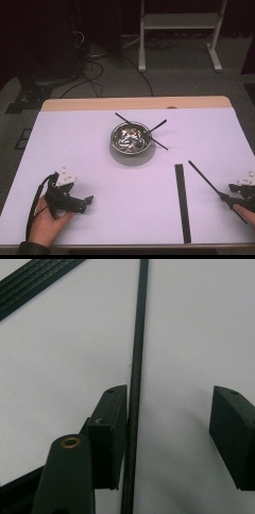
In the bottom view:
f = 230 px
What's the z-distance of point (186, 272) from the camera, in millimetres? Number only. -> 162
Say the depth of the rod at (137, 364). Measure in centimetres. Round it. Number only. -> 13
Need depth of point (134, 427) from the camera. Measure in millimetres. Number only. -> 114
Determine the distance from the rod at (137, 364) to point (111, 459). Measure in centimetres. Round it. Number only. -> 7
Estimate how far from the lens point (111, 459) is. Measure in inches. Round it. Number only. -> 3
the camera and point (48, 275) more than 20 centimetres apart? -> No.
